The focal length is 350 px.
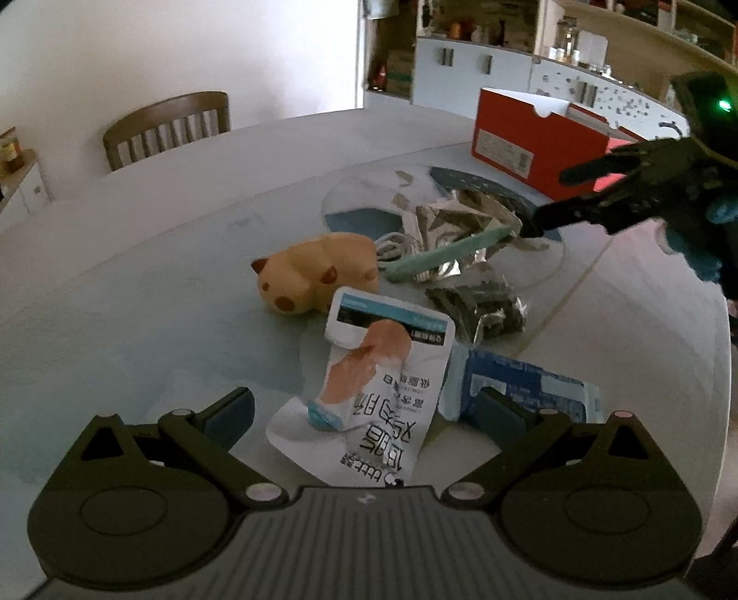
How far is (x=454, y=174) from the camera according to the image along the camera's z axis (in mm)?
407

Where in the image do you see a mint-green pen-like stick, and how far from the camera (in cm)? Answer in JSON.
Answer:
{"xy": [452, 249], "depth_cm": 23.4}

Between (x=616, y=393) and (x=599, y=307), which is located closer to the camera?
(x=616, y=393)

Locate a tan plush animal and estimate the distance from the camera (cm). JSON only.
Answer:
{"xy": [309, 273], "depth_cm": 19.1}

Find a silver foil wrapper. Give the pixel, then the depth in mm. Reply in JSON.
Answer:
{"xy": [461, 221], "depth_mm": 241}

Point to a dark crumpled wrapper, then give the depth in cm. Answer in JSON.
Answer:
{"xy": [479, 304], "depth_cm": 19.7}

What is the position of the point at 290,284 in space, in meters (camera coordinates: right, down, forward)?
(-0.043, -0.013, 0.192)

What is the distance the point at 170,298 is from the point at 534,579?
261 millimetres

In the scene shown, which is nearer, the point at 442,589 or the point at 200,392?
the point at 442,589

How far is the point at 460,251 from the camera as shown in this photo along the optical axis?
23.4cm

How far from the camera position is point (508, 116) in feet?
1.265

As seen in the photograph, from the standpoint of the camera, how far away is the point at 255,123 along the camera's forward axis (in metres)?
1.135

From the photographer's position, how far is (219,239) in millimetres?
282

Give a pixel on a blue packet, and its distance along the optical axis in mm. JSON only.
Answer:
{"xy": [521, 387], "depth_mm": 166}

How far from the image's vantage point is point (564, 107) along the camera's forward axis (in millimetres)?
507

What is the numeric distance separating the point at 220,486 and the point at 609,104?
88.72 inches

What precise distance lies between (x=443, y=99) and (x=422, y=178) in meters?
2.407

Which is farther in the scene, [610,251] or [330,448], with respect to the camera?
[610,251]

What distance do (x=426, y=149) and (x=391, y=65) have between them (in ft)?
8.784

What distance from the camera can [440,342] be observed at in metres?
0.193

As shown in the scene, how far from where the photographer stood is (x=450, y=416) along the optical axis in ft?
0.533

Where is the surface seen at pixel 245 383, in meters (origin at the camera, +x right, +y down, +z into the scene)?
(-0.067, 0.042, 0.182)
